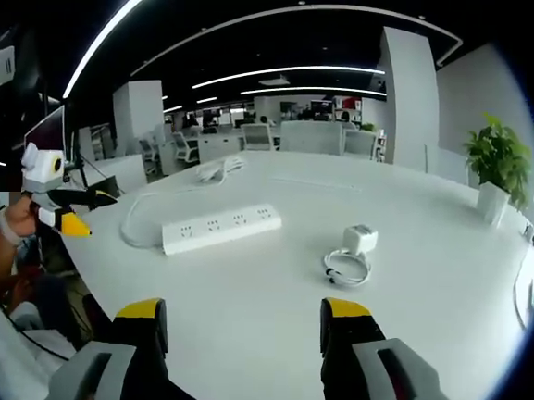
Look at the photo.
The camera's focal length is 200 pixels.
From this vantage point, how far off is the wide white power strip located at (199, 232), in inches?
12.0 inches
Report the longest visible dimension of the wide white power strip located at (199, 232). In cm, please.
19.9 centimeters
